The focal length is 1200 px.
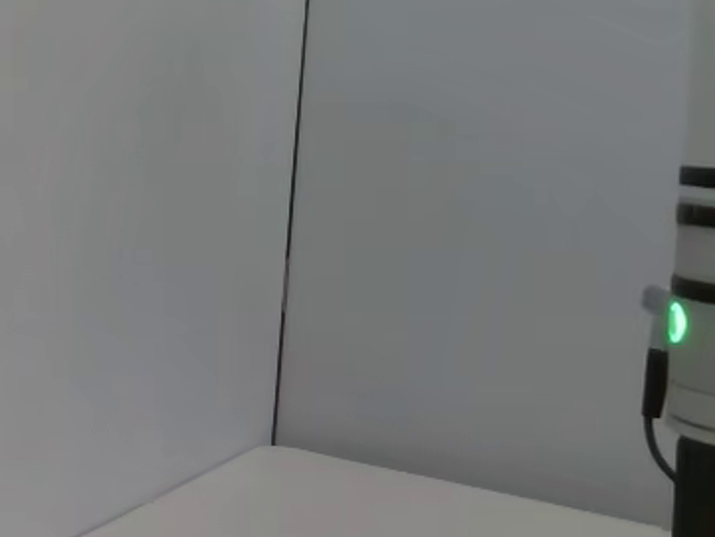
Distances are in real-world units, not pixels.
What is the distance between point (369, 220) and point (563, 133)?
0.491 feet

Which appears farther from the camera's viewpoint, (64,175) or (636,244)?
(636,244)

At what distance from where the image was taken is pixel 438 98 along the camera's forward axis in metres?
0.850

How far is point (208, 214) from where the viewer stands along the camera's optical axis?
2.547 ft

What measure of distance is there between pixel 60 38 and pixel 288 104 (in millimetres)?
270

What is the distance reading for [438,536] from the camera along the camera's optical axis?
2.556 ft

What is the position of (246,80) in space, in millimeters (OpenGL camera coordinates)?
(-74, 126, -797)

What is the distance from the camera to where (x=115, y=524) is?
28.97 inches

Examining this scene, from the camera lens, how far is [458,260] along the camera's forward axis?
864mm

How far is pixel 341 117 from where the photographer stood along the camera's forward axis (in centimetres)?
86.9

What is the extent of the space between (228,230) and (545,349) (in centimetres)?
23.7

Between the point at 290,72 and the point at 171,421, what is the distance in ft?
0.858

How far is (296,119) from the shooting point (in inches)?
34.54

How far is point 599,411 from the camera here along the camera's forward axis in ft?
2.801

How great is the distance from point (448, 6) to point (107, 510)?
0.407 meters

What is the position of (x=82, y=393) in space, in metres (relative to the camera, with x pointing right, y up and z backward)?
(-0.155, -0.071, -0.674)

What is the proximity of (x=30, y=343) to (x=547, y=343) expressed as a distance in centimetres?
38.1

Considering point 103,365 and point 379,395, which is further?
point 379,395

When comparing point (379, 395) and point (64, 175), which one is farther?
point (379, 395)

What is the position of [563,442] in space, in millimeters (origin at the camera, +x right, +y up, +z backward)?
(143, -121, -864)

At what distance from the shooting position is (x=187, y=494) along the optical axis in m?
0.802
